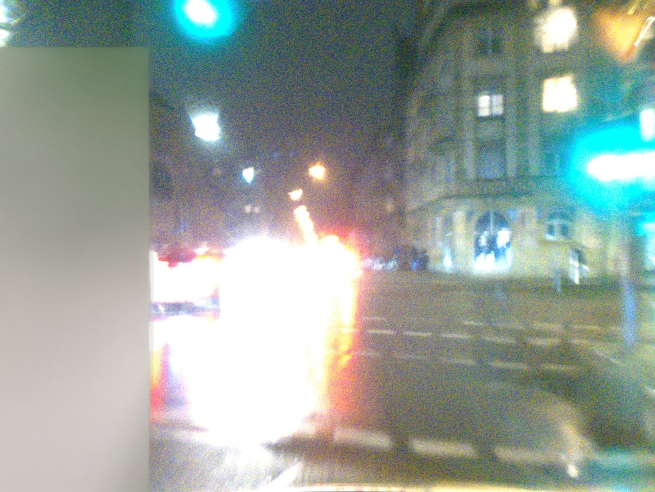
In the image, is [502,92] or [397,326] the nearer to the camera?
[397,326]

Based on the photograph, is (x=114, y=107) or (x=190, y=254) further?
(x=114, y=107)

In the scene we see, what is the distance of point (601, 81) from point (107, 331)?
776 centimetres

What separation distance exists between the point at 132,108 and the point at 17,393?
70.1 meters

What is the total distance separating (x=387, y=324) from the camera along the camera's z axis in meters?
11.7

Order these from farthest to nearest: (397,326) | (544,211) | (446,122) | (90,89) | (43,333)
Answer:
(90,89), (446,122), (544,211), (397,326), (43,333)

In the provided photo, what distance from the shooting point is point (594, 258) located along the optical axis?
37.6 metres

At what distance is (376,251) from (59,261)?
44.8 meters

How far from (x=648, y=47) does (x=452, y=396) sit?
513 cm

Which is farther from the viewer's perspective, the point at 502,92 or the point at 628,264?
the point at 502,92

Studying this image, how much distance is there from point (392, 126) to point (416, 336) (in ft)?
183

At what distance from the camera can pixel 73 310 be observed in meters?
8.20

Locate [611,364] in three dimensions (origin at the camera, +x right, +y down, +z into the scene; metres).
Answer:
(3.53, 1.40, 8.11)

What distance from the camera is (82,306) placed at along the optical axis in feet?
28.2

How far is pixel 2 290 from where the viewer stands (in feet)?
22.1

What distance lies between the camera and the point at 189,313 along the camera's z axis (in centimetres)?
1627

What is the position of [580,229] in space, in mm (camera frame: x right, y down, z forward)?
(14682, -882, 37878)

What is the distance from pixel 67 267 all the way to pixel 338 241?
988 inches

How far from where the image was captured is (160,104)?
262 feet

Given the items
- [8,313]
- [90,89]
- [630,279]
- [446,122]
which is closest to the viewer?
[8,313]

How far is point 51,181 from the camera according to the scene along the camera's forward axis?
67.8 m

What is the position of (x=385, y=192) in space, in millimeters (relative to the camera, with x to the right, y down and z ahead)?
(6703, -5856, 75777)

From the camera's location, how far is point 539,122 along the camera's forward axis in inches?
1531
